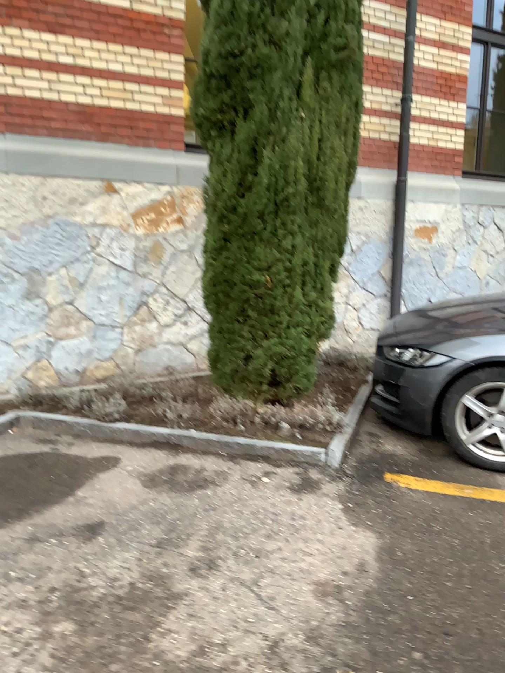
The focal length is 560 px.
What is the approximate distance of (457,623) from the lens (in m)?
2.00

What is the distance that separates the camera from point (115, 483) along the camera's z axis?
9.91ft

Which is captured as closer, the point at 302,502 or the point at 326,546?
the point at 326,546

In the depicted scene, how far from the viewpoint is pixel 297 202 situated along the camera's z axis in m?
3.43

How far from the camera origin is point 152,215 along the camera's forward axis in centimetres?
477

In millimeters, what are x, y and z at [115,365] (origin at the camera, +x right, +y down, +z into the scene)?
(-1151, 308, 4758)

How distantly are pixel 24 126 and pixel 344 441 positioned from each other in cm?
331

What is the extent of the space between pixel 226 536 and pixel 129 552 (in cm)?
43

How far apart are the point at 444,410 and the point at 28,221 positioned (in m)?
3.29

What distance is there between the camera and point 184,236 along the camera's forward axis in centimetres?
497

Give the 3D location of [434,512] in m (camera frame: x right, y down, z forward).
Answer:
(0.89, 0.90, 2.74)

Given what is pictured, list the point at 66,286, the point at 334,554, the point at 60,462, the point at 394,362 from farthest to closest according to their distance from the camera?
the point at 66,286 > the point at 394,362 > the point at 60,462 > the point at 334,554

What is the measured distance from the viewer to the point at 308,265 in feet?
11.7

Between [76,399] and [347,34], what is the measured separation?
2.99m

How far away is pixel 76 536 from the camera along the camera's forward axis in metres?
2.50

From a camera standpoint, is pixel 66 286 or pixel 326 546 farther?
pixel 66 286

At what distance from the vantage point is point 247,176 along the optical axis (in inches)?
135

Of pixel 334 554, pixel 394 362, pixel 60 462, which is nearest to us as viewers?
pixel 334 554

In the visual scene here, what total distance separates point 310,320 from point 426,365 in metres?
0.77

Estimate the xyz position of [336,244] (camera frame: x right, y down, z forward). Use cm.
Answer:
(57, -57, 375)

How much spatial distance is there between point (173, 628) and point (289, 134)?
2.68 m

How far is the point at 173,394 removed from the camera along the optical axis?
3977mm
